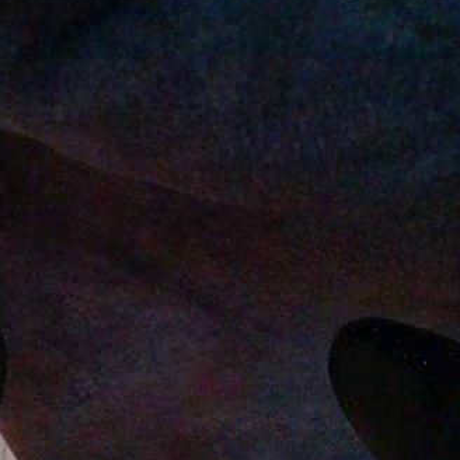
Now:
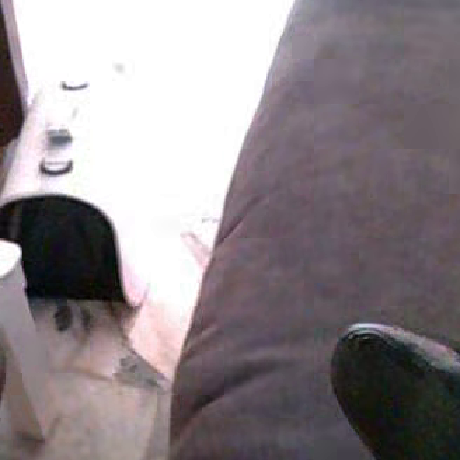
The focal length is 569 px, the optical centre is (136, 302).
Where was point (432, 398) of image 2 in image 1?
on the gripper
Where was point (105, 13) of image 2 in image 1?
out of view
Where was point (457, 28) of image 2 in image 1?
out of view
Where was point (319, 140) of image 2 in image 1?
out of view
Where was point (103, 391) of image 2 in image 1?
out of view
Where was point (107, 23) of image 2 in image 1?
out of view
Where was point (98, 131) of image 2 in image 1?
out of view
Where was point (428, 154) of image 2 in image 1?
out of view
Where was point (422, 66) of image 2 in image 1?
out of view
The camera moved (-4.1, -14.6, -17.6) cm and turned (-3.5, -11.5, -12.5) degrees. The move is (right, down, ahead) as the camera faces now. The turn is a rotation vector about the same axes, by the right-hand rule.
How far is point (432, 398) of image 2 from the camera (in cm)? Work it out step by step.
Match in image 1: it moves with the camera, so can't triangulate
Estimated depth: about 7.5 cm
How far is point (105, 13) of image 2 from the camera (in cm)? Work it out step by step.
Match in image 1: out of view, so can't triangulate
Estimated depth: about 96.4 cm
